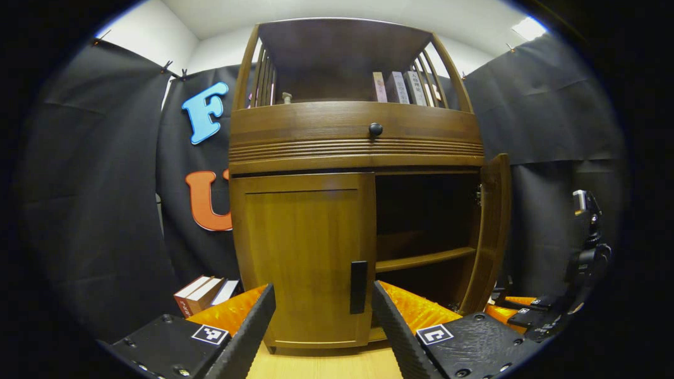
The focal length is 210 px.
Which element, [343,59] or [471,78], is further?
[471,78]

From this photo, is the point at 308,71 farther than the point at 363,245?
Yes

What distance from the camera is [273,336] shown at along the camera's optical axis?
0.36m

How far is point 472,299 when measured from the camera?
353mm

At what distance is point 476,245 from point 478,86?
106.6 cm

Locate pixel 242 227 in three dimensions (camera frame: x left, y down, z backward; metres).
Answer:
(0.174, 0.079, -0.338)

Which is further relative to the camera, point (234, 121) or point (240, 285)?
point (240, 285)

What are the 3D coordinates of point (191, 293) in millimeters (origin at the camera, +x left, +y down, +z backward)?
(354, 286, -335)

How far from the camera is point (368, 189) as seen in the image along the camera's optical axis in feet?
1.15

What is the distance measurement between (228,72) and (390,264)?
1166 millimetres

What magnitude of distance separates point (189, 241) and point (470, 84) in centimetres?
179.1

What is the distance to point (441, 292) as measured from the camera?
20.37 inches

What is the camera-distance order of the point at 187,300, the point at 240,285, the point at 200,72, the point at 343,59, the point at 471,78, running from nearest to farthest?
1. the point at 187,300
2. the point at 240,285
3. the point at 343,59
4. the point at 200,72
5. the point at 471,78

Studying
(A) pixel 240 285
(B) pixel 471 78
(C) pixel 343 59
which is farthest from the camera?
(B) pixel 471 78

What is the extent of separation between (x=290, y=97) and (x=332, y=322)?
2.712ft

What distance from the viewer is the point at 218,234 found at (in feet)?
2.46

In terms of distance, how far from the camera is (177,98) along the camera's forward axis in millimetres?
675

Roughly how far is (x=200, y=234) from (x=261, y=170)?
66.7 centimetres

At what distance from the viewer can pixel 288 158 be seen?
33.6cm

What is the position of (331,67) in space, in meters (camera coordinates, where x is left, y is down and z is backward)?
(0.015, -0.549, -0.663)

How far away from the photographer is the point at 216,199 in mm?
746

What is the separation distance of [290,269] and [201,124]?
2.690 ft

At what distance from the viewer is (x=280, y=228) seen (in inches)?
13.59
